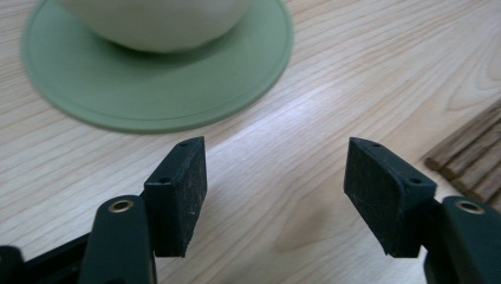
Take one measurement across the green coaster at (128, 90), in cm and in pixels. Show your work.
Physical size ≈ 14.1 cm
Opposite edges: (25, 66), (285, 66)
Apparent size = 285 − 25 = 260 px
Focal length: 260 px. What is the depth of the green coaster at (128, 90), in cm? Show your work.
Depth = focal length × physical size / apparent size = 260 × 14.1 / 260 = 14.1 cm
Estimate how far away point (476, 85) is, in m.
0.16
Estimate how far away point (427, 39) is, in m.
0.18
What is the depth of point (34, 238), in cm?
10.0
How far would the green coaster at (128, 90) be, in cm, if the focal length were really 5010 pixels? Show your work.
Depth = focal length × physical size / apparent size = 5010 × 14.1 / 260 = 271.7 cm
